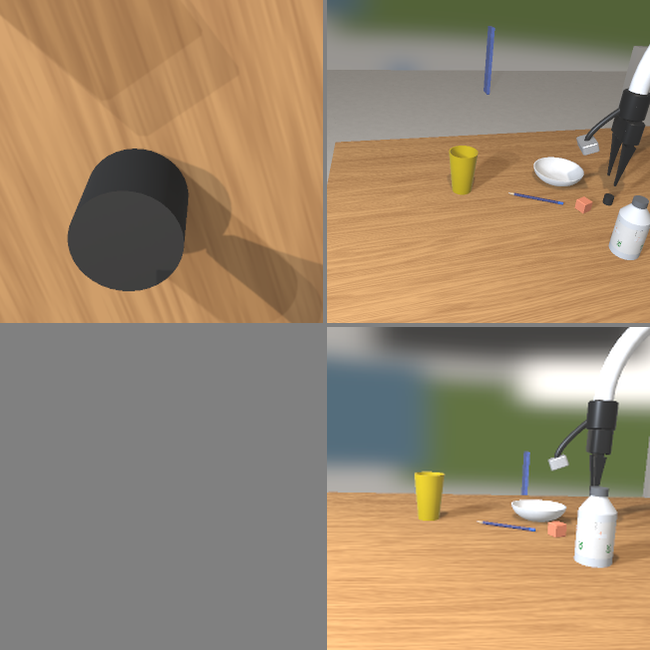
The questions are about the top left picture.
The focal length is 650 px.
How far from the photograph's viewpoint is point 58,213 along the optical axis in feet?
0.55

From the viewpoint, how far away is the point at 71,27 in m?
0.15

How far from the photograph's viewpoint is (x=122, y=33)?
0.481ft

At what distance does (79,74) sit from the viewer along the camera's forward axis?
5.96 inches

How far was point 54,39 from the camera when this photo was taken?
0.487 ft

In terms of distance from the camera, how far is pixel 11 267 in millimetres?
176
